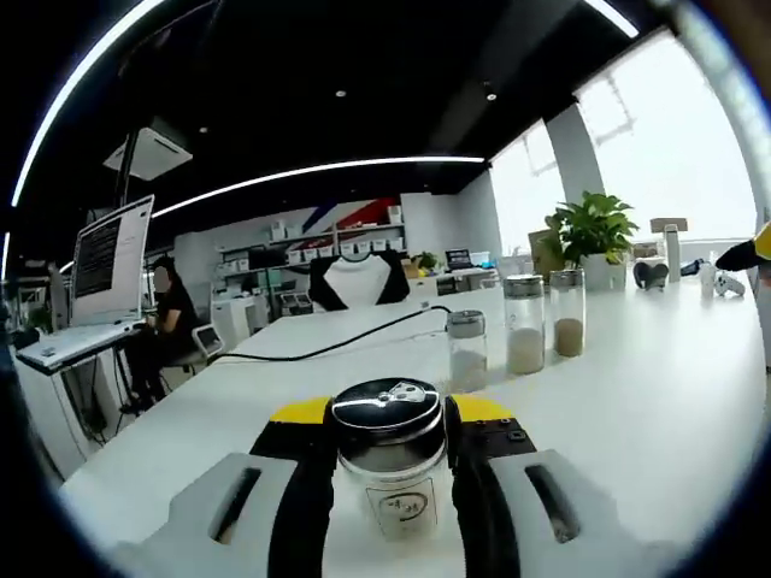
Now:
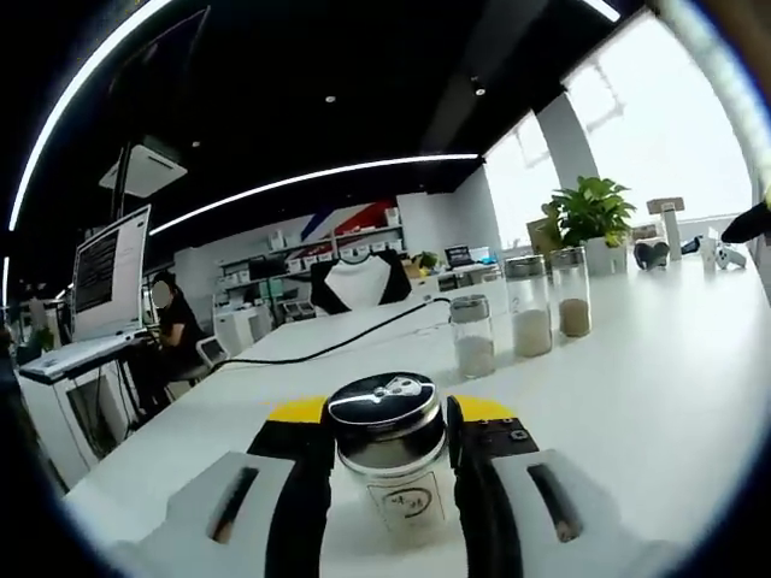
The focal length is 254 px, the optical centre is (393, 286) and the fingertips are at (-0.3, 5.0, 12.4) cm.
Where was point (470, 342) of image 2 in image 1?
[464, 356]
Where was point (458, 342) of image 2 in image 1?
[453, 355]
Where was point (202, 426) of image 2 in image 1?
[200, 420]
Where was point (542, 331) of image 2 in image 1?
[535, 350]
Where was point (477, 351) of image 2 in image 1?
[471, 365]
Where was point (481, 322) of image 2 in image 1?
[476, 338]
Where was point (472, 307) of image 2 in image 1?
[469, 324]
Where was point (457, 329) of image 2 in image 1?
[453, 342]
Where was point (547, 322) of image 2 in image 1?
[541, 341]
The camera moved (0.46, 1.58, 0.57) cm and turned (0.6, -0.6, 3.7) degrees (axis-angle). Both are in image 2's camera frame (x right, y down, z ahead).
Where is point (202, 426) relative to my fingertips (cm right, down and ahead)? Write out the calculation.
In image 1: (200, 420)
Lens distortion: too large to triangulate
Depth ~ 20.1 cm
Right of the camera ~ -22.5 cm
Down from the camera ~ 16.6 cm
Offset = (right, down, depth) - fingertips = (-22.5, 16.6, 20.1) - (-0.3, 5.0, 12.4) = (-22.2, 11.6, 7.7) cm
Between the fingers? no
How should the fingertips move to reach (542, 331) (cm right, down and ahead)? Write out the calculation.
In image 1: (535, 350)
Lens distortion: too large to triangulate
Depth ~ 26.8 cm
Right of the camera ~ 18.2 cm
Down from the camera ~ 5.5 cm
Offset = (right, down, depth) - fingertips = (18.2, 5.5, 26.8) - (-0.3, 5.0, 12.4) = (18.5, 0.5, 14.4) cm
Between the fingers? no
